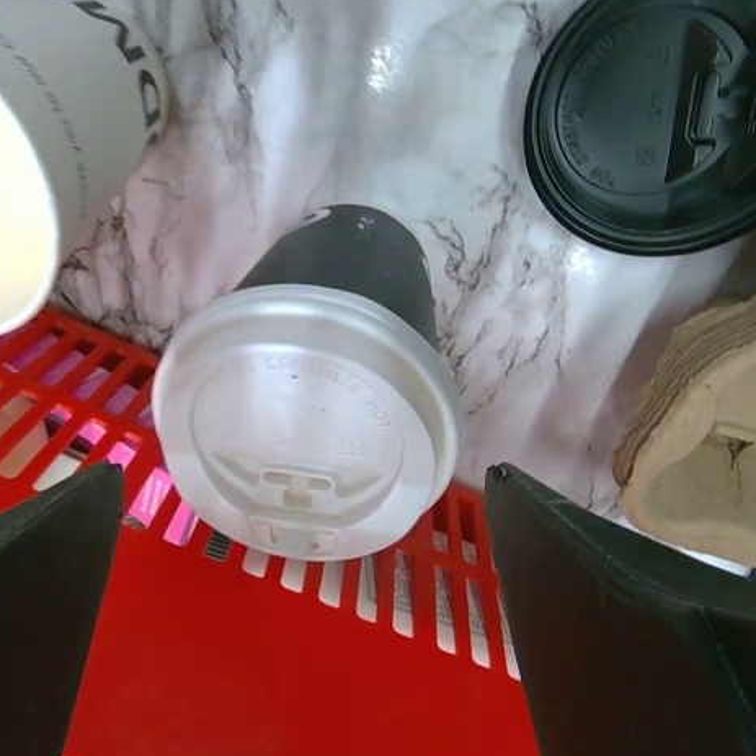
the brown cup carrier seen at (729, 467) from gripper fingertips: 20 centimetres
the white lid seen at (309, 418) forward distance from tips along the gripper's axis: 2 centimetres
